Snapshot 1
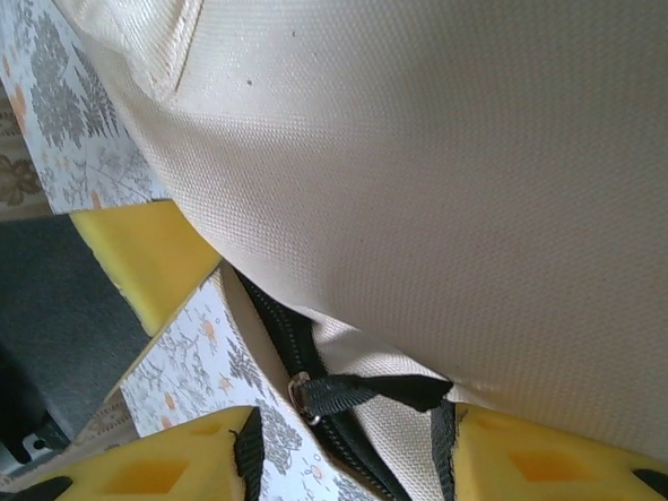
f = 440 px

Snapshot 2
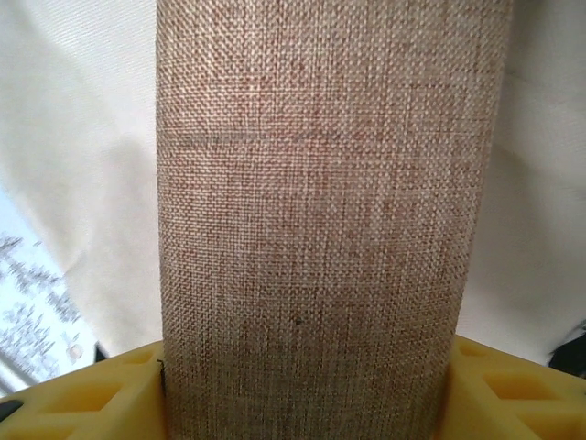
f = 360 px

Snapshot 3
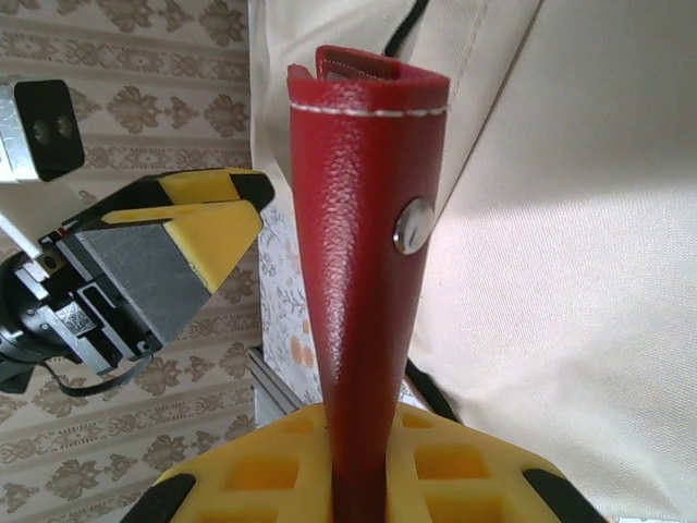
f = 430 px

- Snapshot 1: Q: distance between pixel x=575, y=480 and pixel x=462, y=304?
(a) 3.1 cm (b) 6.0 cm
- a
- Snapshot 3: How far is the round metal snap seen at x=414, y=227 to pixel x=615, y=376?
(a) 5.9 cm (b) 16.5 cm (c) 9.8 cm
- b
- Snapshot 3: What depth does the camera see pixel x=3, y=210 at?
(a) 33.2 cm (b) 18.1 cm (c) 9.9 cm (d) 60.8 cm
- b
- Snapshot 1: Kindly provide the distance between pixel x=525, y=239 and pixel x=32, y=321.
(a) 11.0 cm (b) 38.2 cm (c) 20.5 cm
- a
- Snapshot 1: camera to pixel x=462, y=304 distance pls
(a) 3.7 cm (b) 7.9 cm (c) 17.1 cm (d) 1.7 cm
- b
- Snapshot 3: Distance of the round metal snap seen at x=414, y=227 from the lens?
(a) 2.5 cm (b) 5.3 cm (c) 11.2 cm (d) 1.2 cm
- b
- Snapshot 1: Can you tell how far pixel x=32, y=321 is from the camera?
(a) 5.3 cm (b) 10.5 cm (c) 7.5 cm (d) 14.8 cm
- b
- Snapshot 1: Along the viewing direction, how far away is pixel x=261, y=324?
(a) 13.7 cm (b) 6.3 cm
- a
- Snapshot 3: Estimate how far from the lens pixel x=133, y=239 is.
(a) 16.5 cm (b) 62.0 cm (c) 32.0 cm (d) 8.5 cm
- a
